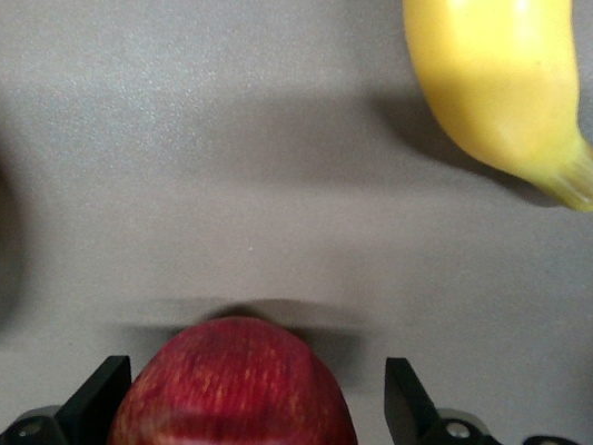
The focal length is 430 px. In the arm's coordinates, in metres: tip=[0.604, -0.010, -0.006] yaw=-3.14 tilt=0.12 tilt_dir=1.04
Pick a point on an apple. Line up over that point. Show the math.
Apple: at (235, 402)
Where the gripper would land: (258, 380)
Error right in the image ≈ 0.001 m
Error up in the image ≈ 0.026 m (measured parallel to the ground, though from here the point appears below the landing spot)
Image right, in the arm's axes = (cos(yaw), sin(yaw)) = (cos(-3.14), sin(-3.14)) = (-1.000, -0.002)
Image up, in the arm's axes = (-sin(yaw), cos(yaw)) = (0.002, -1.000)
Move = error right × image right + error up × image up = 0.001 × (-1.000, -0.002) + 0.026 × (0.002, -1.000) = (-0.001, -0.026) m
New position = tip + move = (0.604, -0.010) + (-0.001, -0.026) = (0.603, -0.036) m
Length of the move = √((-0.001)² + (-0.026)²) = 0.026 m
Already lined up (within 0.02 m)? 0.026 ≥ 0.02, so no
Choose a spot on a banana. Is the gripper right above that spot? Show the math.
Banana: at (487, 21)
Where the gripper would land: (258, 380)
Error right in the image ≈ 0.063 m
Error up in the image ≈ 0.119 m
Image right, in the arm's axes = (cos(yaw), sin(yaw)) = (cos(-3.14), sin(-3.14)) = (-1.000, -0.002)
Image up, in the arm's axes = (-sin(yaw), cos(yaw)) = (0.002, -1.000)
Move = error right × image right + error up × image up = 0.063 × (-1.000, -0.002) + 0.119 × (0.002, -1.000) = (-0.063, -0.119) m
New position = tip + move = (0.604, -0.010) + (-0.063, -0.119) = (0.541, -0.129) m
Length of the move = √((-0.063)² + (-0.119)²) = 0.135 m
Lined up (within 0.02 m)? 0.135 ≥ 0.02, so no
